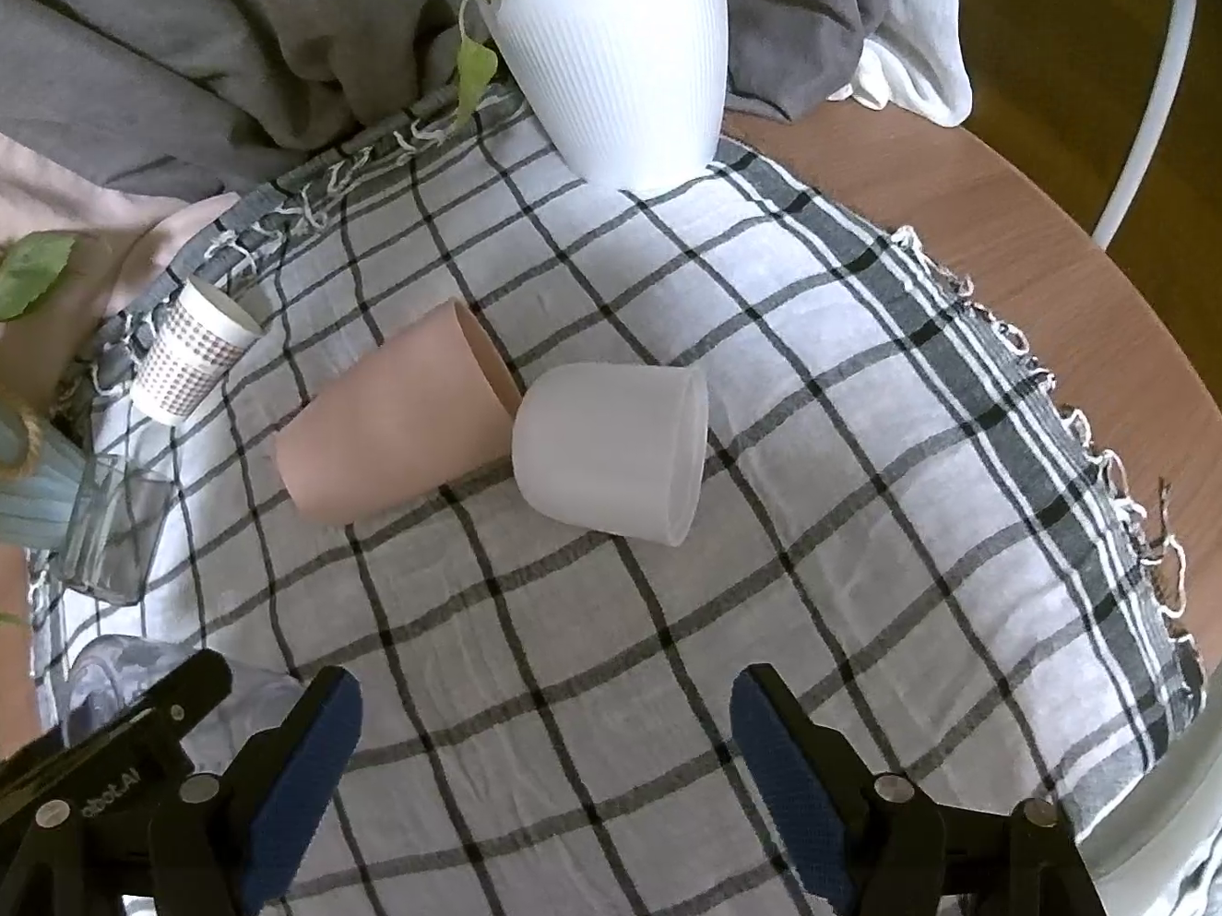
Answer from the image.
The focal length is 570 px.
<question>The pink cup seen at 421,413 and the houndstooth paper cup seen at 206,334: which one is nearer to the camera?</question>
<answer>the pink cup</answer>
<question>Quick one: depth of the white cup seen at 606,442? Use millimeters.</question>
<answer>197 mm</answer>
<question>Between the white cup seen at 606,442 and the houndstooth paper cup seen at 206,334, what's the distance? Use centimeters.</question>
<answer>29.3 cm</answer>
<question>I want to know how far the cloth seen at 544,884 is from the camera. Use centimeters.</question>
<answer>20.3 cm</answer>
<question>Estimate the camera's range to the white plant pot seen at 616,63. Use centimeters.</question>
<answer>22.0 cm</answer>
